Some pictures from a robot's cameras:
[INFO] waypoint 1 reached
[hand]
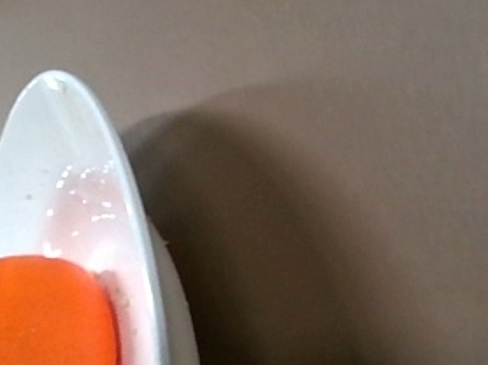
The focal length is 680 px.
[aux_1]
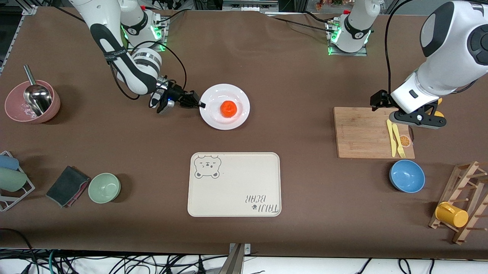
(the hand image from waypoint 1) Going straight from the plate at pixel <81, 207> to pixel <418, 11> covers 13.6cm.
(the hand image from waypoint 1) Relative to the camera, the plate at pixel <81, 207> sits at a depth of 24.1cm.
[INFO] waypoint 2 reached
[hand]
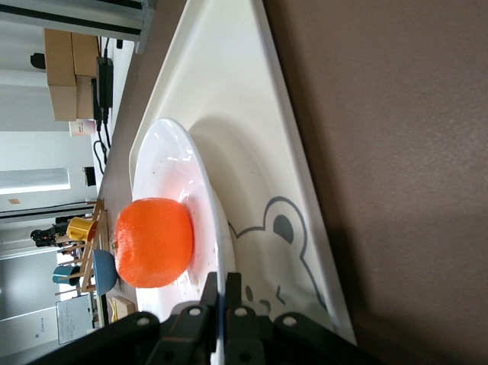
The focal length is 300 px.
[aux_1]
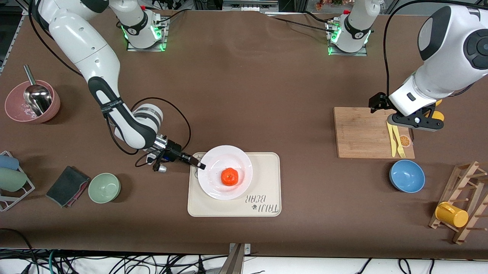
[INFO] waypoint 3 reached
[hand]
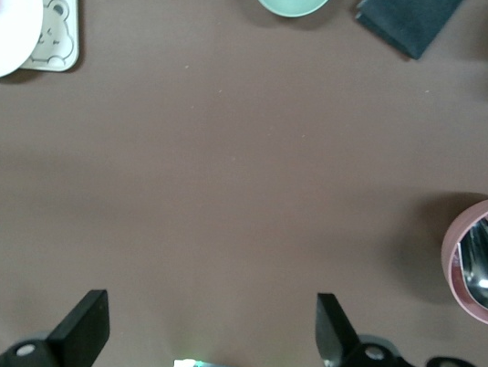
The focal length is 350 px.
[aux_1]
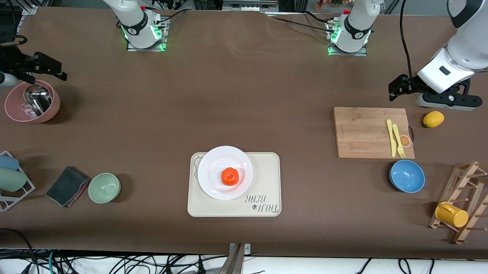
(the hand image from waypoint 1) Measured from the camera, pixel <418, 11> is 16.1cm away.
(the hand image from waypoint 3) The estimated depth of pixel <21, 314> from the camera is 70.9cm.
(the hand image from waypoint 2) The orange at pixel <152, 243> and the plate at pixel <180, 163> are 6.5cm apart.
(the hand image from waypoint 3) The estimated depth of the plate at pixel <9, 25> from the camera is 55.5cm.
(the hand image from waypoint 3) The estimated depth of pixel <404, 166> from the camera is 56.7cm.
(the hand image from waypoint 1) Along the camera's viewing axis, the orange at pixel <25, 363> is 19.7cm out.
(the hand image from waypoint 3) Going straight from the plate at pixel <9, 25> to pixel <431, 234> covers 77.4cm.
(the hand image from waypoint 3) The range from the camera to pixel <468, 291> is 52.4cm.
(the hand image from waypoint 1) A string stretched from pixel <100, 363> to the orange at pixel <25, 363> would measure 2.4cm.
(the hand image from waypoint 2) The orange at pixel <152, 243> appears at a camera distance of 21.7cm.
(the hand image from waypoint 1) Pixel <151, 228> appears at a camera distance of 17.1cm.
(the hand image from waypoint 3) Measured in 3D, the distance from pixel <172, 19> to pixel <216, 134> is 19.2cm.
